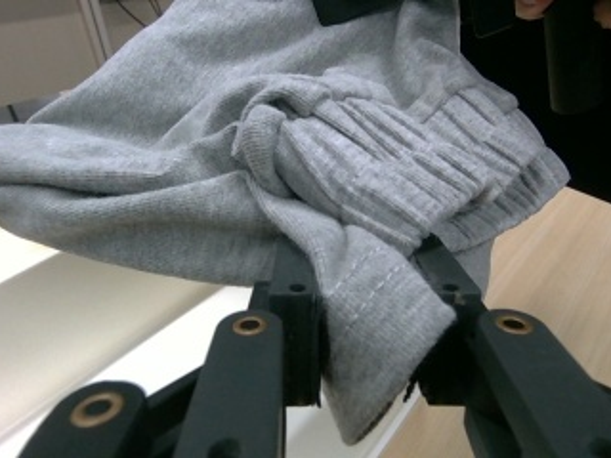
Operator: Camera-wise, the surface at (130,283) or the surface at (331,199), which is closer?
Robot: The surface at (331,199) is nearer the lens.
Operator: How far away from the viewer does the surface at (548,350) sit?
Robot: Approximately 2.5 inches.
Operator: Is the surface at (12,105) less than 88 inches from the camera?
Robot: Yes
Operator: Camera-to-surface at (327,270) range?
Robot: Close to 3.5 inches.
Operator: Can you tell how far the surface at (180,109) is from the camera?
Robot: Its depth is about 7.0 inches.
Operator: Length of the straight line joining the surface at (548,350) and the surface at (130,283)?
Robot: Estimated: 10.8 inches.
